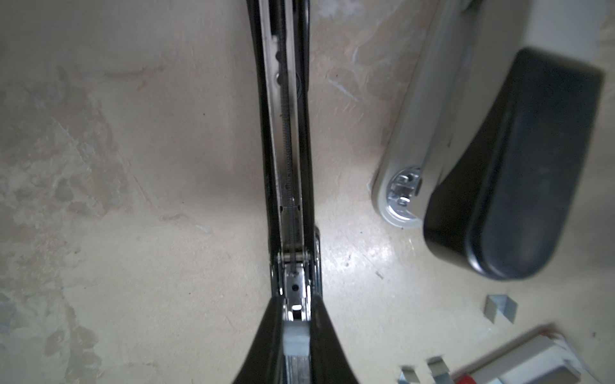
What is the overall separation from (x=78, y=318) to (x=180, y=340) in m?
0.075

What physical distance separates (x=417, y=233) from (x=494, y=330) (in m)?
0.091

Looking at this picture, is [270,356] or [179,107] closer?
[270,356]

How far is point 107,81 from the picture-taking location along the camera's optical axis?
0.392ft

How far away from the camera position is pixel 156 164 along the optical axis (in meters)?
0.129

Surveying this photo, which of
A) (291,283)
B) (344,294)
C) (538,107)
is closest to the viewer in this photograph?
(538,107)

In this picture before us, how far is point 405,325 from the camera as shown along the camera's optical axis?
150 millimetres

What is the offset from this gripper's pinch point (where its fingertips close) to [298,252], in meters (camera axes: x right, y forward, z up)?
(0.002, 0.014, 0.019)

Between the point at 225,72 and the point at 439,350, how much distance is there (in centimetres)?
22.2

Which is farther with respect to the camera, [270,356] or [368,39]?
[368,39]

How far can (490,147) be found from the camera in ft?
0.205

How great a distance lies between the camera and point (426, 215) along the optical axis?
0.082m

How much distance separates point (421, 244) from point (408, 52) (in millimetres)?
105

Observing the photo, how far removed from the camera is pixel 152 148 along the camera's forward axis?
0.127 metres

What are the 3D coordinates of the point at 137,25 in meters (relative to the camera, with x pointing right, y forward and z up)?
(-0.082, 0.113, 0.079)

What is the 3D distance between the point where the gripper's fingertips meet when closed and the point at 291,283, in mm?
16

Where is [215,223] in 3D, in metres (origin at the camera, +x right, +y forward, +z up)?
(-0.051, 0.137, -0.023)

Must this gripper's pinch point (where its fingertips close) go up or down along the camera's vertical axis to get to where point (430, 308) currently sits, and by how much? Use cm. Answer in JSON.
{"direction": "down", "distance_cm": 2.7}

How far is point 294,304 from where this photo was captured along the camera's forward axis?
110 millimetres

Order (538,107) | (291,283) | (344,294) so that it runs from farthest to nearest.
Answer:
(344,294) → (291,283) → (538,107)

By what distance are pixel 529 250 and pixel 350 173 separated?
0.256 ft

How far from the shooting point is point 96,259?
14.6 centimetres

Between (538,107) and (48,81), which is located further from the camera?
(48,81)

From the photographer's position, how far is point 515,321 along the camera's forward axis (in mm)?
138

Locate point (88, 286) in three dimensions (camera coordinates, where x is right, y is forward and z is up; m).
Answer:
(-0.145, 0.151, -0.067)

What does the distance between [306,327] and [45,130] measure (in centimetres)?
17.7

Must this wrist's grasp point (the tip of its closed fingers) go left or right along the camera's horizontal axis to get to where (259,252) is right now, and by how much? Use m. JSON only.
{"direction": "left", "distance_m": 0.023}
